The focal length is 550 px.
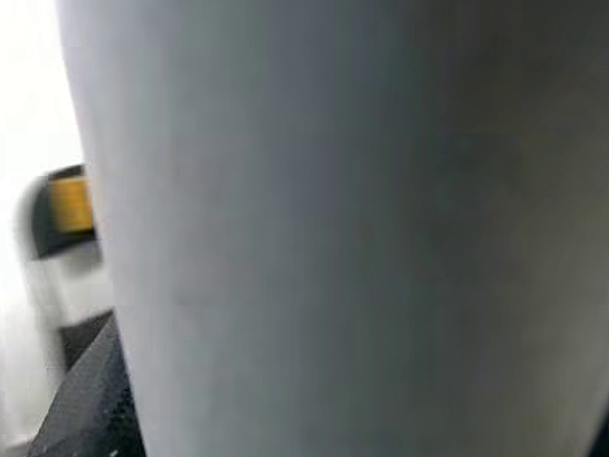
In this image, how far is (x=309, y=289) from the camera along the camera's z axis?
0.056m

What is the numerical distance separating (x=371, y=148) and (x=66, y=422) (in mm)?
51

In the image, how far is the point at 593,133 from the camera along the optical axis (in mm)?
54

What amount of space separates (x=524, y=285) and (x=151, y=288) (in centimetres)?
4.1

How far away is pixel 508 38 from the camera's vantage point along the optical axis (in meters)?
0.049

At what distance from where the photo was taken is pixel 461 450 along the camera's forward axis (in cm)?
6.6

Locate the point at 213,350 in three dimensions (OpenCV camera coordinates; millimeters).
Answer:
(-10, 14, 61)

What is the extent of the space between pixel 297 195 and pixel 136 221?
20 millimetres

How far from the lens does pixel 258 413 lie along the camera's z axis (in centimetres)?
6.3

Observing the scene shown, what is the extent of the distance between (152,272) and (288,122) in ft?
0.080

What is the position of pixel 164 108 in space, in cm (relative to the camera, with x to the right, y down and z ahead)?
(-1.4, -1.2, 5.3)

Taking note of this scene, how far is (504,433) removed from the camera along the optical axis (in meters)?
0.065

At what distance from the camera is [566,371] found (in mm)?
64

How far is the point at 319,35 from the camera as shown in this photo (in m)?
0.049

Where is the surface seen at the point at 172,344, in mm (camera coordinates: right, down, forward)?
(-15, 14, 63)

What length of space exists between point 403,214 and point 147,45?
3.0 centimetres

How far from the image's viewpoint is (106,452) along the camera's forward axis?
2.56 inches

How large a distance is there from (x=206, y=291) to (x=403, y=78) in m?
0.030
